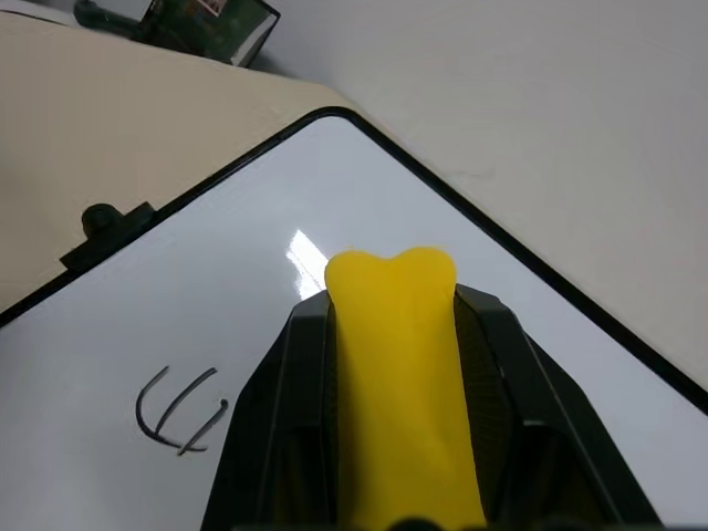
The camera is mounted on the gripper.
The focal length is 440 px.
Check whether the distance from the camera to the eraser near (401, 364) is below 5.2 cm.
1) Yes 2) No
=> 2) No
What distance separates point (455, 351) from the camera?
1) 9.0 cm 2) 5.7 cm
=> 1) 9.0 cm
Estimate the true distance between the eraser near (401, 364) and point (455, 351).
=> 1.2 cm
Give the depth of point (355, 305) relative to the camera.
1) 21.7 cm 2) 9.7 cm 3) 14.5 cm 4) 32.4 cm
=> 2) 9.7 cm
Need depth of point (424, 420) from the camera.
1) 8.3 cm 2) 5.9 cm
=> 1) 8.3 cm
